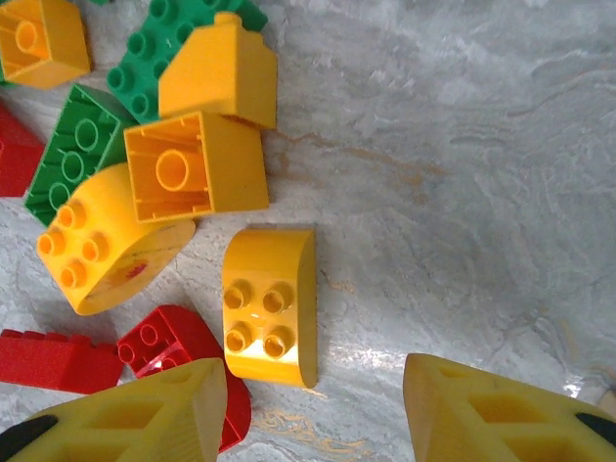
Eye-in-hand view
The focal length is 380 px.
3D dist the yellow rounded brick at (269, 307) to the spot at pixel (255, 213) (cm) ... 4.4
the spot at pixel (74, 133) distance from viewpoint (cm) ... 16.9
the spot at pixel (101, 275) distance from lens (cm) ... 14.2
